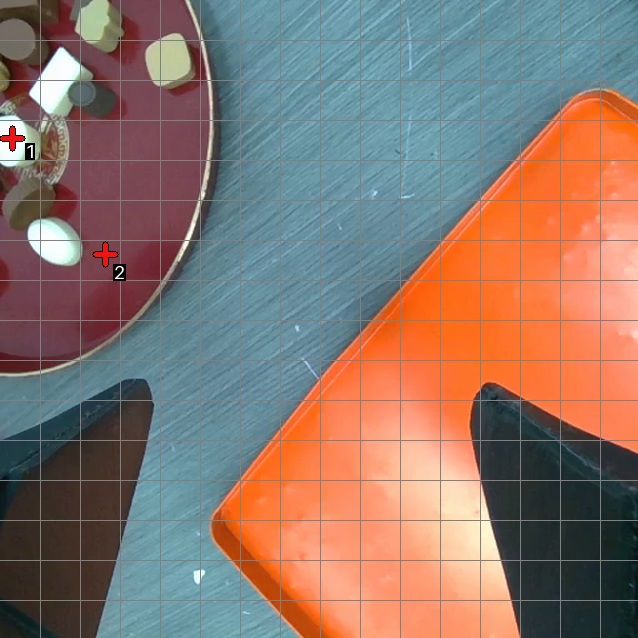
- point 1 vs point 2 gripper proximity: point 2
